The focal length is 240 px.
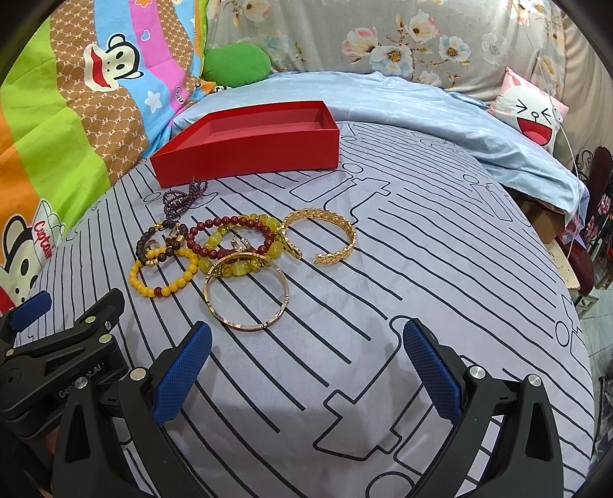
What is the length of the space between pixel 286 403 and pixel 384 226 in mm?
157

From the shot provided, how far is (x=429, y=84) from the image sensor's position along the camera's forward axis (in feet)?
2.816

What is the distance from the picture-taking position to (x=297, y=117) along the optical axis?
418 millimetres

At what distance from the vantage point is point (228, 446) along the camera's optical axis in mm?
88

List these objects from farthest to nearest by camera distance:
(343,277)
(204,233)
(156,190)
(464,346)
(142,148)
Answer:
(142,148) > (156,190) > (204,233) > (343,277) > (464,346)

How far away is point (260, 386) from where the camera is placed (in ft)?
0.374

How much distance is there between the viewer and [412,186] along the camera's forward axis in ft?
0.799

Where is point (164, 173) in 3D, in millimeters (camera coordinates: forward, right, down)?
(254, -185, -109)

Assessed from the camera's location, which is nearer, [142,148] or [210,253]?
[210,253]

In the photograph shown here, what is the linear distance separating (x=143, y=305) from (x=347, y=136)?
37.2cm

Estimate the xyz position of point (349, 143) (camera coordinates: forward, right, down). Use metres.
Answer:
(0.336, 0.065, -0.179)

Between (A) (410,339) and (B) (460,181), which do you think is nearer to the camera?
(A) (410,339)

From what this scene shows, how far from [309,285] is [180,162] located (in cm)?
22.6

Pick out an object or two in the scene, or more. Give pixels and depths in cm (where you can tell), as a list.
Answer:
- dark red bead bracelet (230, 220)
- green cushion (234, 64): 76.4 cm
- light blue sheet (441, 111): 48.7 cm
- gold leaf cuff (336, 226): 20.0 cm
- pink-white face pillow (533, 111)
- plain gold bangle (245, 326)

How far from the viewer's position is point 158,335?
0.133 m

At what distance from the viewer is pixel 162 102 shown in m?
0.417

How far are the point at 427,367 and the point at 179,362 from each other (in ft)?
0.331

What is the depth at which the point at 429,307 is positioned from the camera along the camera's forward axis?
0.142 meters
